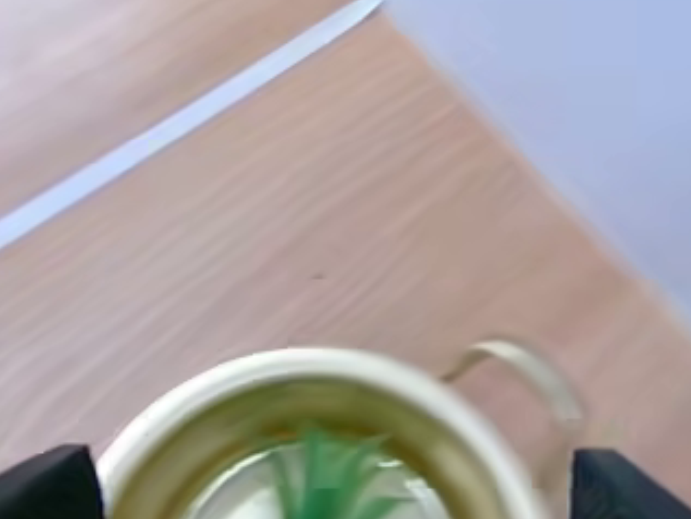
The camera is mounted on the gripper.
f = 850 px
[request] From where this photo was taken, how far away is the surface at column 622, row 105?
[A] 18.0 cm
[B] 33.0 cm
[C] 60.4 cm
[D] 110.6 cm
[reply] [B]
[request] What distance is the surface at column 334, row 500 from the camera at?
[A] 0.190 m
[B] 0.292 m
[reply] [B]
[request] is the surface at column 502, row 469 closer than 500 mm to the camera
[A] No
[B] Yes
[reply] [B]
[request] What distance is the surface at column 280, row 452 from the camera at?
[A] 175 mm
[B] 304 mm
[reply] [B]
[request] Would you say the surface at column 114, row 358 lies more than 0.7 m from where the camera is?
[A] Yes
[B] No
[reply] [B]
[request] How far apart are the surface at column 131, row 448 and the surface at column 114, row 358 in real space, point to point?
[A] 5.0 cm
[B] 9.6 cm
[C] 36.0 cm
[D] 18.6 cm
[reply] [B]
